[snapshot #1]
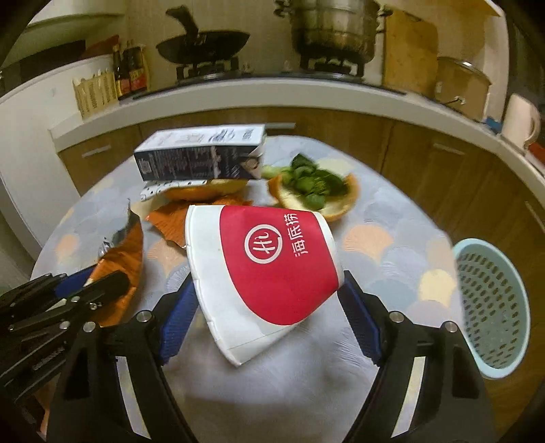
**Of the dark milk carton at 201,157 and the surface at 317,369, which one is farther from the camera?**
The dark milk carton at 201,157

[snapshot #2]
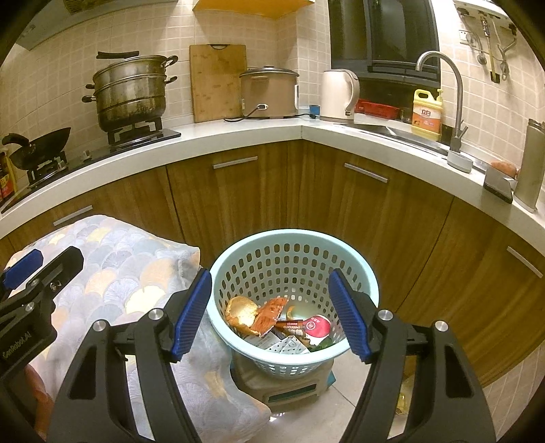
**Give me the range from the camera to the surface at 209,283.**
11.2 centimetres

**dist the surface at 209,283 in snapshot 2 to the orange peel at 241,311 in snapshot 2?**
26.0 centimetres

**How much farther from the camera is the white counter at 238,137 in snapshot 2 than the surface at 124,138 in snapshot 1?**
14.5 centimetres

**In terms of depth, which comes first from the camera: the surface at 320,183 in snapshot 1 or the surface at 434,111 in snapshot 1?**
The surface at 320,183 in snapshot 1

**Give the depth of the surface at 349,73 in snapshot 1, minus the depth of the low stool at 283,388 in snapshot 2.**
15.1 centimetres

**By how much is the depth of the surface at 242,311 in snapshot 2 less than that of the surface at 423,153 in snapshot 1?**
7.8 centimetres

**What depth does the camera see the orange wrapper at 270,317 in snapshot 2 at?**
33.6 centimetres

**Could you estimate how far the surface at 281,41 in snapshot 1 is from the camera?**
65.4 centimetres

